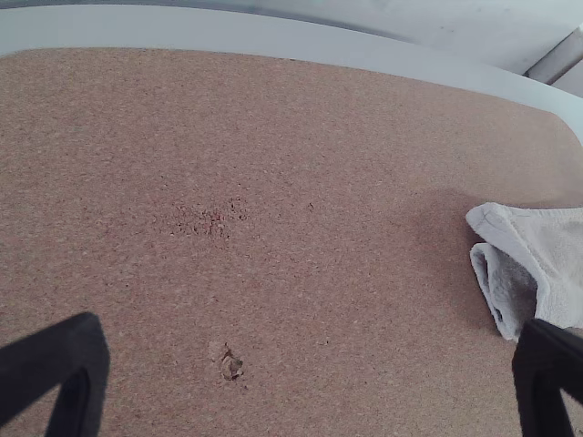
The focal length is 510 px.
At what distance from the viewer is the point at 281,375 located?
8.76 inches

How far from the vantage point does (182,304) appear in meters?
0.21

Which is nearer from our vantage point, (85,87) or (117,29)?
(85,87)

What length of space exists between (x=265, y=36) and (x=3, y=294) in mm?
248

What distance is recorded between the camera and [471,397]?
10.83 inches

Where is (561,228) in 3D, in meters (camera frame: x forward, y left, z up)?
(0.390, -0.216, -0.001)

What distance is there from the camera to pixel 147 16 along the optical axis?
28.5 cm

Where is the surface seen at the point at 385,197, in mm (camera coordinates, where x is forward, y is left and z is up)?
(314, -45, 19)

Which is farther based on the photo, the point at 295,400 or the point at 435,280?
the point at 435,280

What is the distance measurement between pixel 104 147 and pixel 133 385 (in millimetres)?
117

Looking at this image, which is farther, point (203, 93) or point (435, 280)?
point (435, 280)

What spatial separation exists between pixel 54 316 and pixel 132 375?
42mm

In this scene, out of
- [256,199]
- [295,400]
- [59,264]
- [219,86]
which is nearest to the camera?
[59,264]

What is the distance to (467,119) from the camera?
419mm

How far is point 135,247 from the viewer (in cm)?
21.4

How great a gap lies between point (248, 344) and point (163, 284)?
4.7cm

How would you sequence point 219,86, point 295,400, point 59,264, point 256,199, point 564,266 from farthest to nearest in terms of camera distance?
point 564,266, point 219,86, point 256,199, point 295,400, point 59,264

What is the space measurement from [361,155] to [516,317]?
0.16 metres

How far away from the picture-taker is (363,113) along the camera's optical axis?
0.34 m

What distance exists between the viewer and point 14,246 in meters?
0.18

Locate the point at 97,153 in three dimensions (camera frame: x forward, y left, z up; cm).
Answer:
(22.4, 10.7, 3.6)

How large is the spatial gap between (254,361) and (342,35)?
0.28 metres

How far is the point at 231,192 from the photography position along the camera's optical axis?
25.5 centimetres
